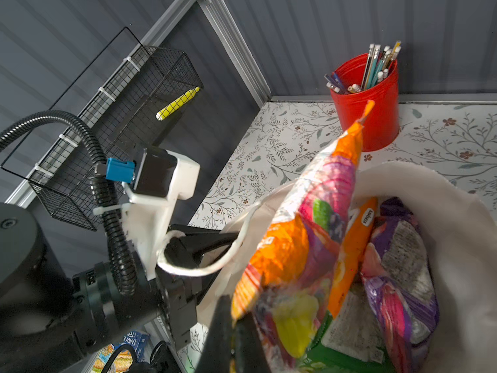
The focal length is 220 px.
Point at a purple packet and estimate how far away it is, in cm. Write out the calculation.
Position in the image: (395, 269)
Edge pixels: (367, 297), (432, 284)
Span in the image = sqrt((432 - 367)**2 + (297 - 284)**2) = 66 px
Actual span ~ 5.5 cm
Depth = focal length * actual span / span in the image = 220 * 5.5 / 66 = 18.3 cm
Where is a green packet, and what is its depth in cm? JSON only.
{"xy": [347, 357], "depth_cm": 20.2}
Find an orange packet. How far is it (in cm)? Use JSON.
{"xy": [362, 220], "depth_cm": 22.1}
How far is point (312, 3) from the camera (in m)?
0.479
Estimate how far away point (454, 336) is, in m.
0.169
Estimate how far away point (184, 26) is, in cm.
59.1
